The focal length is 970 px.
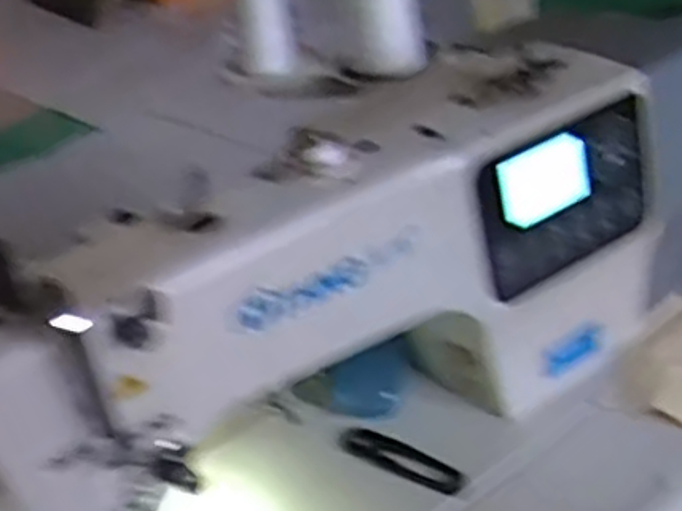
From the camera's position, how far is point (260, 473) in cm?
69.5

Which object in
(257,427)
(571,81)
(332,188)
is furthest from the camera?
(257,427)

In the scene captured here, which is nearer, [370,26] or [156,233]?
[156,233]

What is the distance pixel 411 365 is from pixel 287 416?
105 millimetres

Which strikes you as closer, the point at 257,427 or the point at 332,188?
the point at 332,188

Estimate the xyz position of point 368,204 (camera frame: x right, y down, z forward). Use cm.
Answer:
(1.6, -3.0, 56.9)

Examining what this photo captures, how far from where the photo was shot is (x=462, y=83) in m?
0.658

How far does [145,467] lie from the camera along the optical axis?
522 millimetres

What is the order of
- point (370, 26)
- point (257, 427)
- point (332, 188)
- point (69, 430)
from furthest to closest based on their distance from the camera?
point (370, 26)
point (257, 427)
point (332, 188)
point (69, 430)

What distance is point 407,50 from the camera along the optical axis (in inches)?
40.01

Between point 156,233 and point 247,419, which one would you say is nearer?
point 156,233

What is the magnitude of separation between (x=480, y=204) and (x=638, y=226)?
157 mm

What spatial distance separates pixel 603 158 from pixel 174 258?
0.959 ft

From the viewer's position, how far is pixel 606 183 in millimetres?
646

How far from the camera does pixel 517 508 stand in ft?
2.052

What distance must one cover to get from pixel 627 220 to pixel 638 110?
0.076 meters

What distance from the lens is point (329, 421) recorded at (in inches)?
28.45

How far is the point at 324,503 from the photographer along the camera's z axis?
0.669m

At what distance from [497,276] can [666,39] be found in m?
0.268

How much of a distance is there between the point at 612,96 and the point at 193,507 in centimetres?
39.7

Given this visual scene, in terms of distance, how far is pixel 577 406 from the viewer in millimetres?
688

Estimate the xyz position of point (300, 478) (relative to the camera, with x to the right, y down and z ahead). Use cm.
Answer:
(-2.9, 15.8, 68.6)

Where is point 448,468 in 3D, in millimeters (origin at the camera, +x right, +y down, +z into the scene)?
(74, 147, 661)
